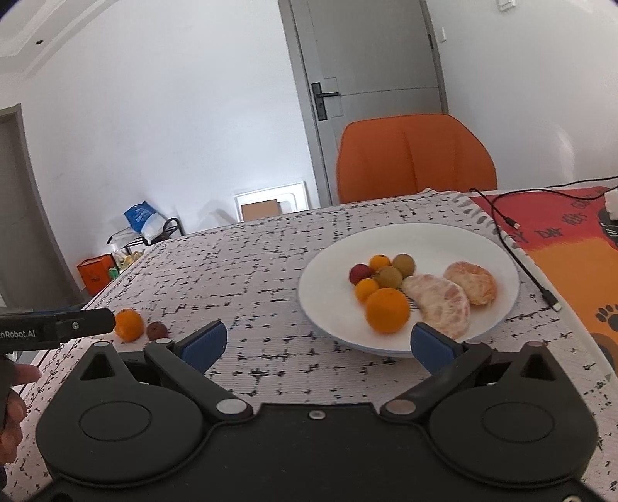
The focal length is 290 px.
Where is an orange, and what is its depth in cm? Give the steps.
Pixel: (387, 309)
Endpoints: (365, 311), (409, 311)
Size in the image = 409 - 365 = 44 px
Actual size ≈ 3.6 cm
Depth = focal length * actual size / size in the image = 290 * 3.6 / 44 = 23.7 cm
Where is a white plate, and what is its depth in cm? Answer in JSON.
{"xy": [329, 302], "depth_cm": 27.0}
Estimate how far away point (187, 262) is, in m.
0.470
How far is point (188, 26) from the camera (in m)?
1.288
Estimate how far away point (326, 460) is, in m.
0.042
